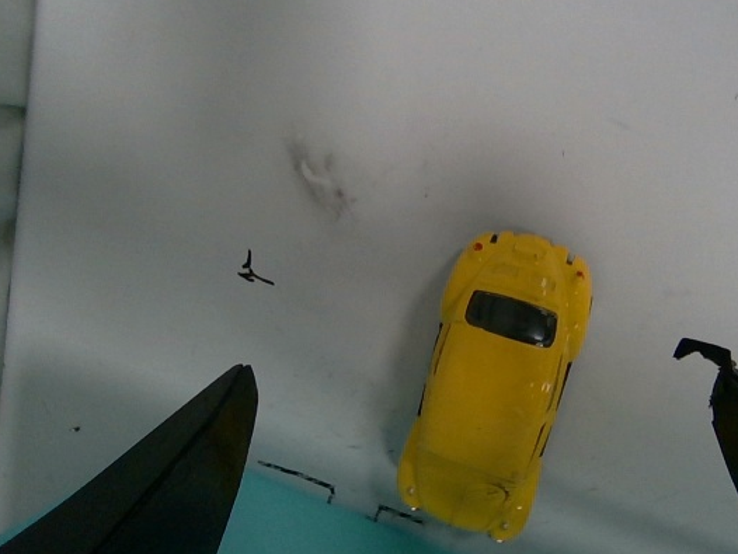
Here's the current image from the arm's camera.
The longest measurement of the toy at (517, 295) is around four inches.
The image puts the toy at (517, 295) at a depth of seven inches.
